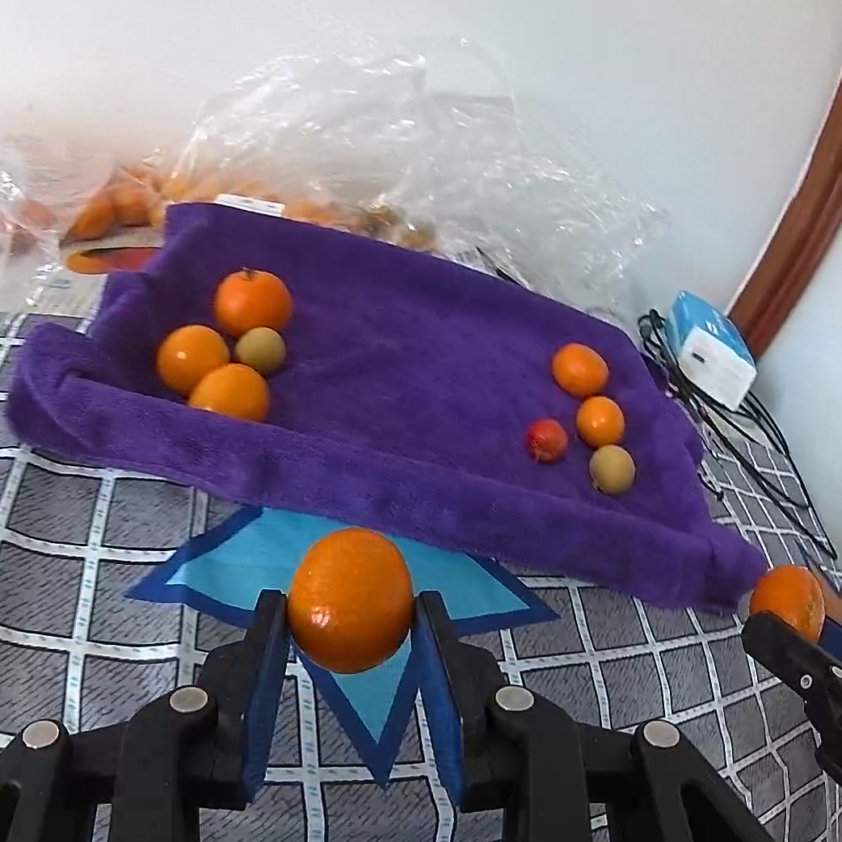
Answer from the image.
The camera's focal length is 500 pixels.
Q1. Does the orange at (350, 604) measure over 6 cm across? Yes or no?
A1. no

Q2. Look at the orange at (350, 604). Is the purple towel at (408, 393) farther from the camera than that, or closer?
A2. farther

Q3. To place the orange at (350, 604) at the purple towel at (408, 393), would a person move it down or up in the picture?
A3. up

